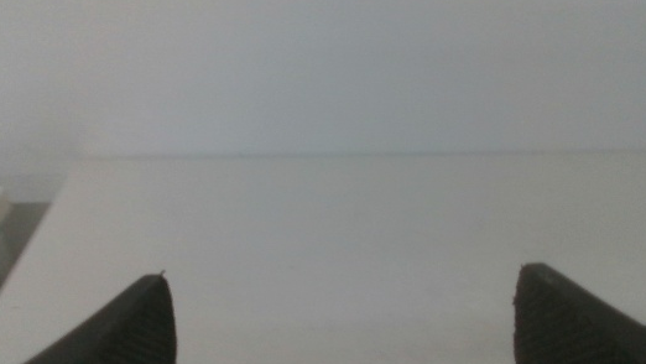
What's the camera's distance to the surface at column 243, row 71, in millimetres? 583 millimetres
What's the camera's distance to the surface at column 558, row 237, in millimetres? 517 millimetres
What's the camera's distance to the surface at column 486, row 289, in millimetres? 451 millimetres
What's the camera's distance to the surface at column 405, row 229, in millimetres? 519 millimetres
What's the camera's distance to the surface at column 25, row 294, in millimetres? 436 millimetres
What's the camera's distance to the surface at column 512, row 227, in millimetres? 530 millimetres
